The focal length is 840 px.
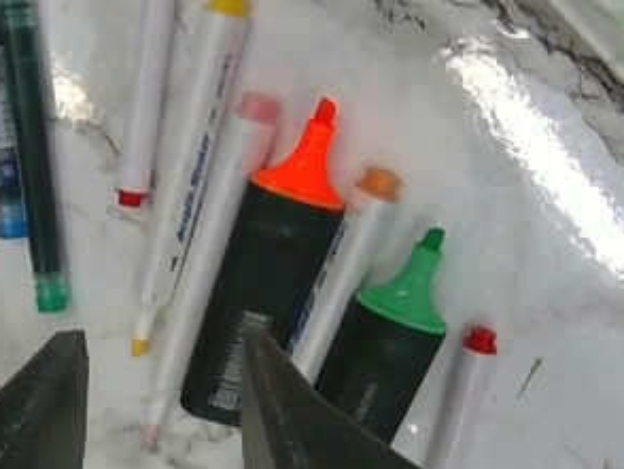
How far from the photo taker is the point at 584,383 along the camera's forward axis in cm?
25.2

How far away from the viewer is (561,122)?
23.7 cm

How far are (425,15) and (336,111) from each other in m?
0.035

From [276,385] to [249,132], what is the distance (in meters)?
0.126

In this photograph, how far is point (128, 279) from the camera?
253mm

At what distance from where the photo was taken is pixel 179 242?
24.1cm

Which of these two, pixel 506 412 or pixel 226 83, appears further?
pixel 506 412

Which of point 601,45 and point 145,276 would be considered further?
point 145,276

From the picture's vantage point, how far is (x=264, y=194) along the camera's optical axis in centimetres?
22.8

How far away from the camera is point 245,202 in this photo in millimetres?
233

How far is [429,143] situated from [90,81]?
10.0cm

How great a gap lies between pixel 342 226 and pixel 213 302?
43 mm

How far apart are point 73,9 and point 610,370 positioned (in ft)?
0.612

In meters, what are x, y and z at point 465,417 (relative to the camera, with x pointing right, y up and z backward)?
(0.044, -0.054, -0.253)

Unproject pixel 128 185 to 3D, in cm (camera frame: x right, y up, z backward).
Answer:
(-5.3, 1.4, -23.7)

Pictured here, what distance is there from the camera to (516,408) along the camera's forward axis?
255 millimetres

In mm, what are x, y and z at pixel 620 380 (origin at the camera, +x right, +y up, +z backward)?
(87, -42, -252)

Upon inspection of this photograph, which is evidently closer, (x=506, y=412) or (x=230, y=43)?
(x=230, y=43)

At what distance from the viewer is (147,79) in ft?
0.760

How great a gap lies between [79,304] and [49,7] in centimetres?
9.1

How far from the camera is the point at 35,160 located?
0.239m
